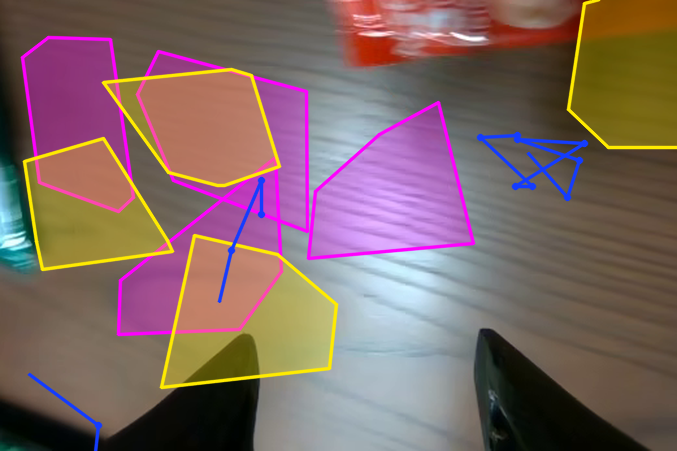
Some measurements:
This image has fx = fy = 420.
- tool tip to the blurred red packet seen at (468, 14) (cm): 8.9
